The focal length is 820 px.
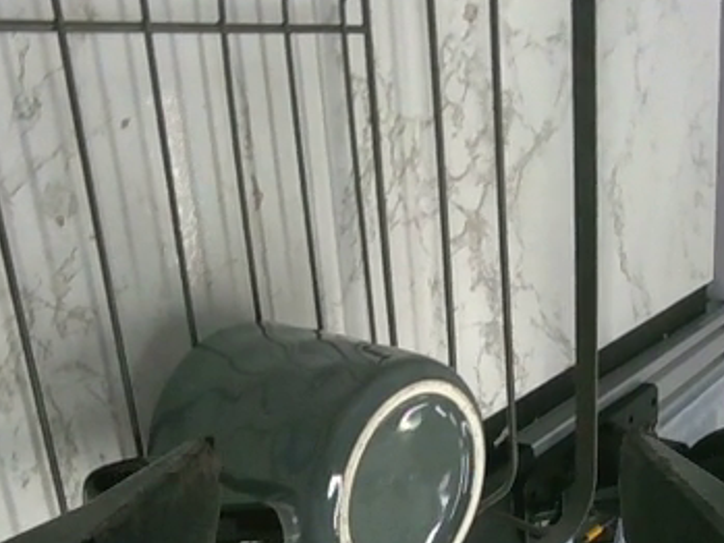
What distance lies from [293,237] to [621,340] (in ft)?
1.176

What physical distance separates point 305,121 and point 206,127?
51mm

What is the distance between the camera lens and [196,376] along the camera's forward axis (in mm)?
288

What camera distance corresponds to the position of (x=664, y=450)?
0.125 metres

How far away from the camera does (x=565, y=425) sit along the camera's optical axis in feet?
1.746

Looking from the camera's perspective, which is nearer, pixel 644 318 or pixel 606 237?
pixel 606 237

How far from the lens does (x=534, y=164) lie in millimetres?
493

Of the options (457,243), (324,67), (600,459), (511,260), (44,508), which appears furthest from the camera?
(600,459)

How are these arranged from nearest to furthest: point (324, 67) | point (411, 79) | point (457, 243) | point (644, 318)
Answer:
point (324, 67) → point (411, 79) → point (457, 243) → point (644, 318)

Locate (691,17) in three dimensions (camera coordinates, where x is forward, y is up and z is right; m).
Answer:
(0.639, 0.199, 0.259)

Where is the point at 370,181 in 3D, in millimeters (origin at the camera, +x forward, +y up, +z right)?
(391, 42, 5)

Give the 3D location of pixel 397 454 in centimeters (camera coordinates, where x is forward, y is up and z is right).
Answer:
(25.0, -5.7, 1.1)

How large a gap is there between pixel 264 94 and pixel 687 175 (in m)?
0.445

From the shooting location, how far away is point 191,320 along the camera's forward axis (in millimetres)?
321

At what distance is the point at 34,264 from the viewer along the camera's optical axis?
0.279 m

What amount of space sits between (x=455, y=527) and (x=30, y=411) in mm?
150

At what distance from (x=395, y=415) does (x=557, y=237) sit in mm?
303

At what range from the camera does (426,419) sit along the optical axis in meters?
0.258

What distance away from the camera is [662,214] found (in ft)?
2.077

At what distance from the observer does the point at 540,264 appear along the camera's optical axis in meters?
0.507

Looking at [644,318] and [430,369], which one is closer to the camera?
[430,369]

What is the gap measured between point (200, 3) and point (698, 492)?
0.270 meters

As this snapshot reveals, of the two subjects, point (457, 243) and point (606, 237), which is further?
point (606, 237)
